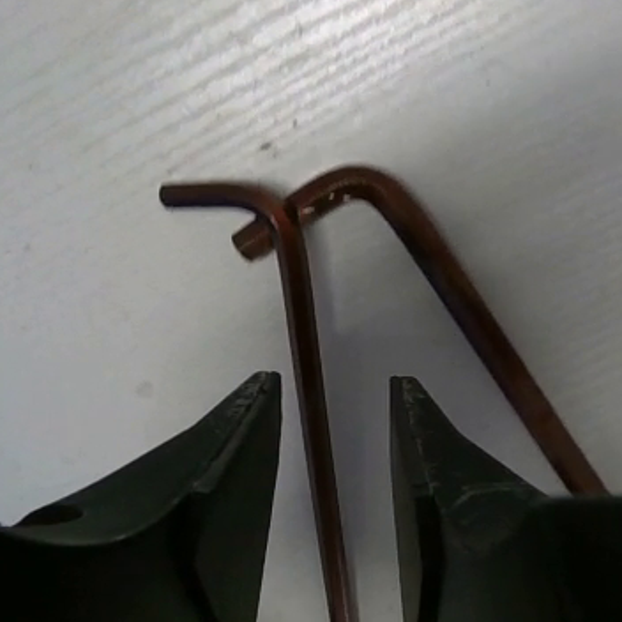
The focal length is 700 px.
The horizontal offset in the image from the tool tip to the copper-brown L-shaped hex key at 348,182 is 3 millimetres right.
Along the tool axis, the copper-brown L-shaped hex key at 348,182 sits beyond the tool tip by 41 millimetres.
